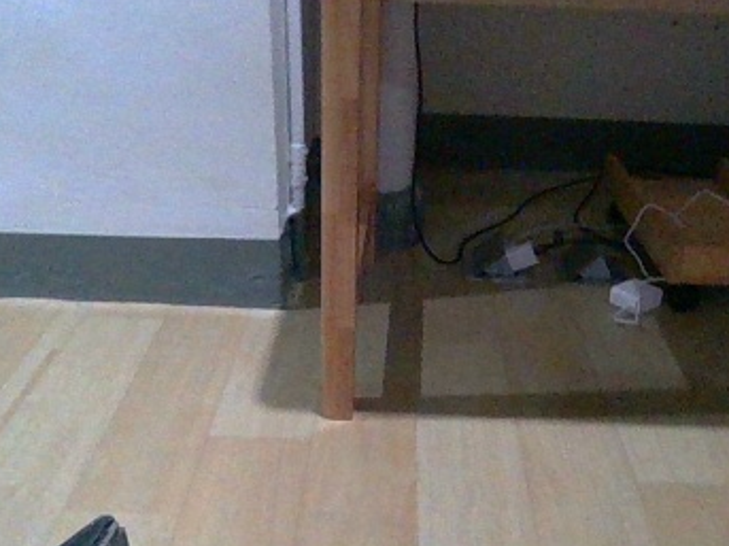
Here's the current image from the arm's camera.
The distance between the lens and pixel (649, 487) is 0.919 metres.
The distance between the lens and pixel (239, 521) is 0.853 metres.
The distance between the lens and pixel (534, 419) is 1.030 metres.
The distance between the lens and pixel (696, 438) is 1.009 metres.
The distance between the lens and pixel (370, 389) is 1.083 metres.
